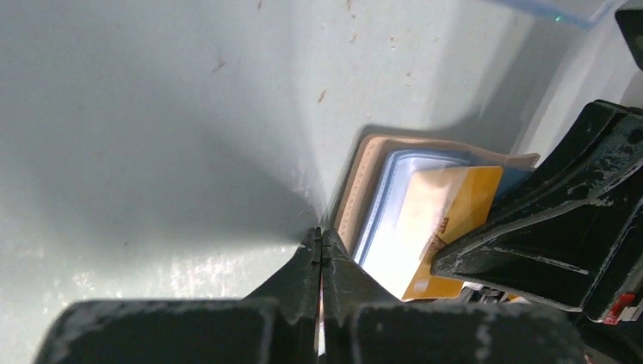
Input: Is the surface at 463,145 less than 10 centimetres away from where the picture was taken? (yes/no)
Output: No.
Input: Tell me which of the surface at 89,230 and the surface at 299,210 is more distant from the lens.
Output: The surface at 299,210.
Input: camera to the surface at 175,51 distance pls
In cm, please. A rough figure will do. Write numbers in words.
Output: Eight centimetres.
Input: From where this photo was taken, how far away is the surface at 114,262? In cm, please. A rough figure will do. Write numbers in words.
Output: Ten centimetres.
Input: Measure how far the surface at 89,230 and the surface at 299,210 are from each other. In cm, please. A rough figure will do. Write numbers in words.
Output: Seven centimetres.
Input: How far is the surface at 331,15 from me, looking through this camera? In cm, please. A rough figure will do. Write numbers in words.
Output: Eleven centimetres.
Input: Range to the surface at 27,362? In cm, please. A rough figure will do. Write numbers in words.
Output: Ten centimetres.
